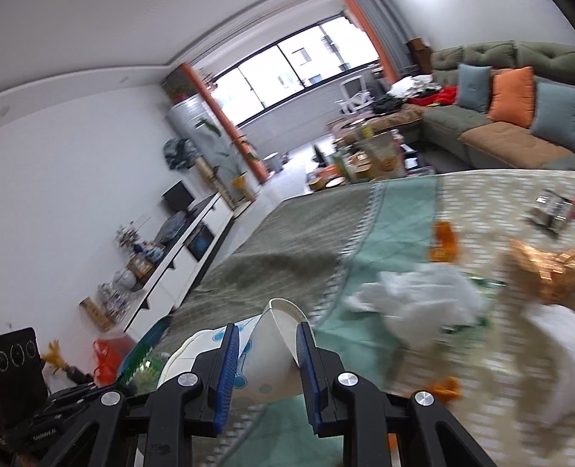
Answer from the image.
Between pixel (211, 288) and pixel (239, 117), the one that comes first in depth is pixel (211, 288).
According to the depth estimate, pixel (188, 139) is 3.10 m from the camera.
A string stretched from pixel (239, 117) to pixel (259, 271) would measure 5.06 m.
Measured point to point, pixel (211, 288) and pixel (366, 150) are 0.95 m apart.
